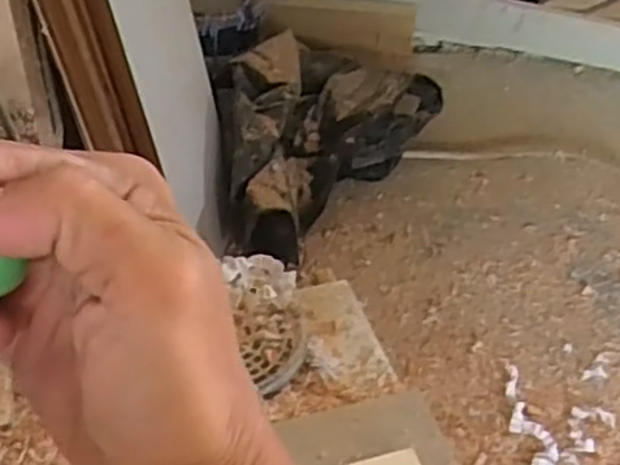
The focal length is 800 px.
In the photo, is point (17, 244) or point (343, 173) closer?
point (17, 244)

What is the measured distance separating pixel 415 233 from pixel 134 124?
0.41 m

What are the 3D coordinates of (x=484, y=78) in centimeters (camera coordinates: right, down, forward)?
(27.4, -24.3, 127.4)

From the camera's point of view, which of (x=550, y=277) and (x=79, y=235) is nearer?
(x=79, y=235)

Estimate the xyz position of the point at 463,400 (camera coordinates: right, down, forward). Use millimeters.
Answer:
(159, 175, 840)

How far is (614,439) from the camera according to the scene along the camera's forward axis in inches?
32.10

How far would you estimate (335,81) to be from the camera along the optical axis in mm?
1017

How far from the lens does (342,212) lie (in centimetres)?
103.4

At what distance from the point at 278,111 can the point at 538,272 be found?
37.2cm

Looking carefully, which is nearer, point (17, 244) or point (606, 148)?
point (17, 244)

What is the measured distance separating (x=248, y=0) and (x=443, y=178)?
34.8 cm

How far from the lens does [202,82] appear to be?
0.87 m

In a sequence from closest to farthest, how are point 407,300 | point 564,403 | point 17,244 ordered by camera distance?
point 17,244
point 564,403
point 407,300

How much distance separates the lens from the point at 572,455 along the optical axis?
0.80m

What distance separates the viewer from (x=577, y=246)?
1019 mm

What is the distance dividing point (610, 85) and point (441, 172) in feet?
1.29

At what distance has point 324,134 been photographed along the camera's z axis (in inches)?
39.51

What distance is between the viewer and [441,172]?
3.618 feet

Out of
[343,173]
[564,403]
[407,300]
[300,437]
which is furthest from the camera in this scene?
[343,173]

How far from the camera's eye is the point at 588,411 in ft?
2.74

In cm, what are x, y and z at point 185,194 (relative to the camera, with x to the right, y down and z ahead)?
(-13.2, -4.1, 84.7)

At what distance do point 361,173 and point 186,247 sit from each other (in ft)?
2.87

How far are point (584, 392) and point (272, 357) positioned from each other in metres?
0.43
